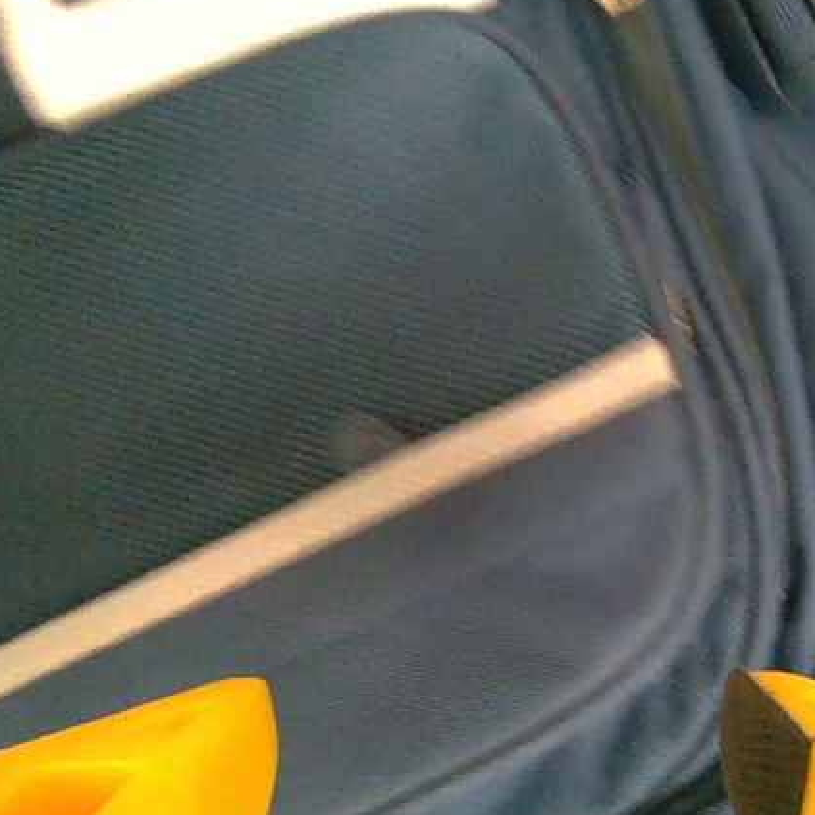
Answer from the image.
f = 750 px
gripper axis vs the bag at (407, 367): inside 4 cm? yes
Depth reading at the bag at (407, 367)? Tell me briefly. The range from the camera to the bag at (407, 367) is 15 cm.
